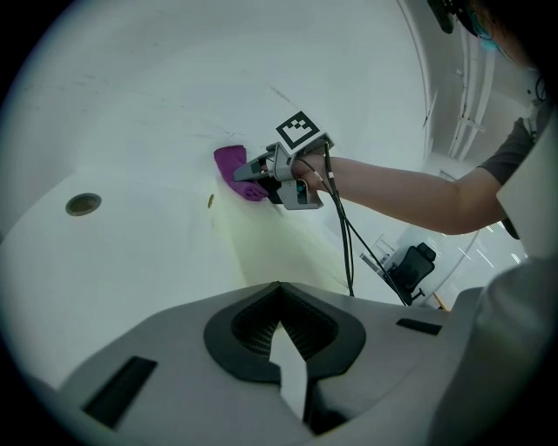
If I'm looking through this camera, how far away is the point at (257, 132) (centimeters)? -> ~28.1 cm.
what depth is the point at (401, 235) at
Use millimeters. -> ~1929 mm.
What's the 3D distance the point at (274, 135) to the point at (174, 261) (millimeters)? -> ~343 mm.
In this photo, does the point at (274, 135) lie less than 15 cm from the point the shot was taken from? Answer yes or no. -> No.
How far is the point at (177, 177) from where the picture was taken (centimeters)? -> ~24.8 cm.
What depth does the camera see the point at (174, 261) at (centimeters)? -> ~15.0 cm.
